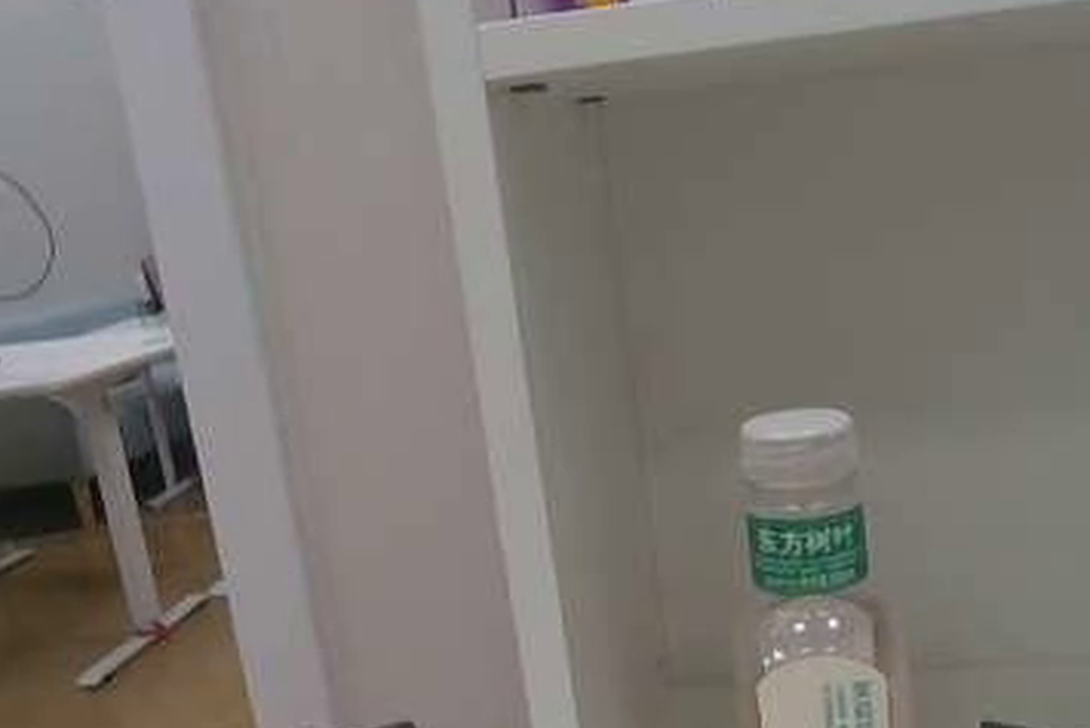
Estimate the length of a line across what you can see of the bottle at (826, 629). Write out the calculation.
Real span ≈ 5.4 cm
Edge pixels: (739, 636), (895, 625)
Apparent span = √((895 − 739)² + (636 − 625)²) = 156 px
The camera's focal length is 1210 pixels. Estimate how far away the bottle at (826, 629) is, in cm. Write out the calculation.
Depth = focal length × real span ÷ apparent span = 1210 × 5.4 ÷ 156 = 41.9 cm
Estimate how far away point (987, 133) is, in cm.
60.1
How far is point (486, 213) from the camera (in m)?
0.402
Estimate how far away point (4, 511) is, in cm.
413.8
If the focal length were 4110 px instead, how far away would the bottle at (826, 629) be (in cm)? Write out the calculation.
Depth = focal length × real span ÷ apparent span = 4110 × 5.4 ÷ 156 = 142.3 cm
